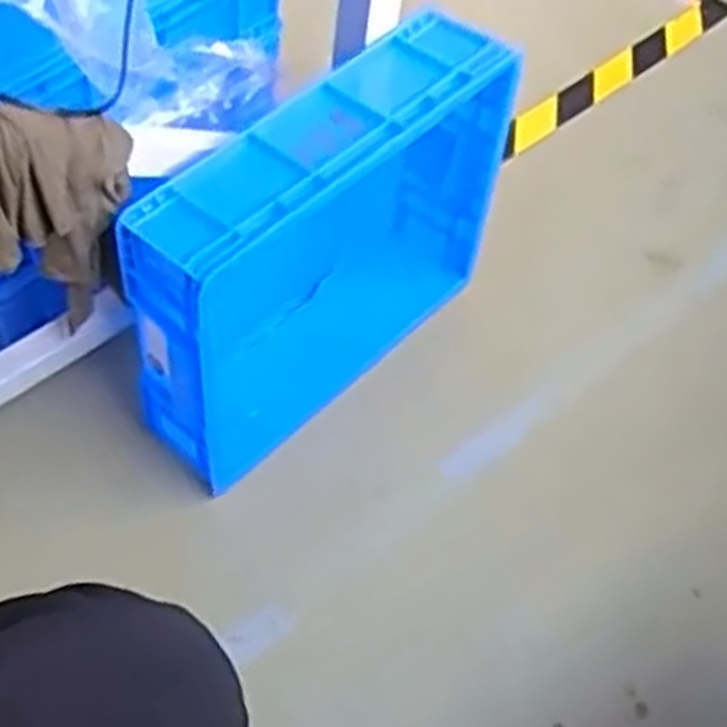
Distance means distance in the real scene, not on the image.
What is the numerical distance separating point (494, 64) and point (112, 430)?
569 mm

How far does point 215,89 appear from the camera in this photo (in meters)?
1.086

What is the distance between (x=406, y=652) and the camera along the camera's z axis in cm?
96.0

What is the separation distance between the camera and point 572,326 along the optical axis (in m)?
1.409

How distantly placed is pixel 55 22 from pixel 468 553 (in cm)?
54.8

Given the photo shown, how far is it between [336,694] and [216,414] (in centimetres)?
29.8

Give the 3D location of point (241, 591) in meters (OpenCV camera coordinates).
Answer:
(-0.110, 0.206, 0.963)

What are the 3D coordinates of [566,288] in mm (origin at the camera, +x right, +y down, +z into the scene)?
(254, -91, 1418)

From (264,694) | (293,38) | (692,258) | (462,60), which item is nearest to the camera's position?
(264,694)

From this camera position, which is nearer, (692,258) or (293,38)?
(692,258)

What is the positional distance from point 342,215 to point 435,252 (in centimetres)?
10.6

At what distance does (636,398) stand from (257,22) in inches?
20.23

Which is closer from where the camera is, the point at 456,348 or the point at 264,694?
the point at 264,694

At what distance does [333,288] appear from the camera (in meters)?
1.201

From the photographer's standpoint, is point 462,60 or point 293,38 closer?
point 462,60

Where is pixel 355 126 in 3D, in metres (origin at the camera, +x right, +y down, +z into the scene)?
(-0.008, -0.201, 0.971)

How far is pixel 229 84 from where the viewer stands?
1.092 metres

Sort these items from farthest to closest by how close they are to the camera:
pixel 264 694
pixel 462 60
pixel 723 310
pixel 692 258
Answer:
pixel 692 258, pixel 723 310, pixel 462 60, pixel 264 694

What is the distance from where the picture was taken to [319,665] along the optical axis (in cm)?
95.6

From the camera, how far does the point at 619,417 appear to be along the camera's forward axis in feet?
3.371

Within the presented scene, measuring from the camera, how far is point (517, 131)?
1404 mm

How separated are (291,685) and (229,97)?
569 mm

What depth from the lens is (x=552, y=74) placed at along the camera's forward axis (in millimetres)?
1699
